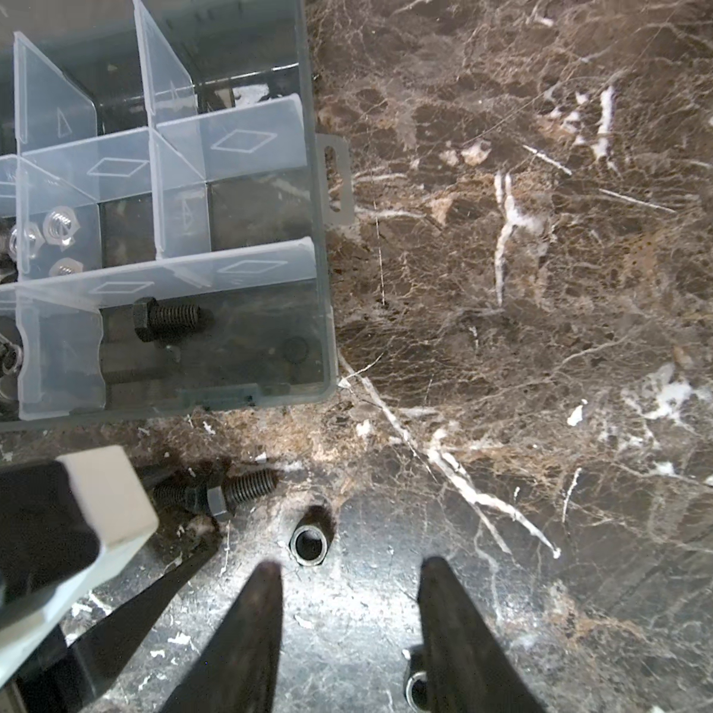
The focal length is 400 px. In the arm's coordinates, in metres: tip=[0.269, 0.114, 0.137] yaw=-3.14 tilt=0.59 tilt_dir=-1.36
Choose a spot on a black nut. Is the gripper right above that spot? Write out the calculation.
Black nut: pixel (308, 542)
Where the gripper would land: (384, 480)
Error right in the image ≈ -0.041 m
Error up in the image ≈ -0.031 m
Image right, in the arm's axes = (cos(yaw), sin(yaw)) = (cos(-3.14), sin(-3.14)) = (-1.000, -0.002)
Image up, in the arm's axes = (-sin(yaw), cos(yaw)) = (0.002, -1.000)
Move = error right × image right + error up × image up = -0.041 × (-1.000, -0.002) + (-0.031) × (0.002, -1.000) = (0.041, 0.031) m
New position = tip + move = (0.269, 0.114) + (0.041, 0.031) = (0.310, 0.145) m
Length of the move = √(0.041² + 0.031²) = 0.051 m
Lined up (within 0.02 m)? 0.051 ≥ 0.02, so no
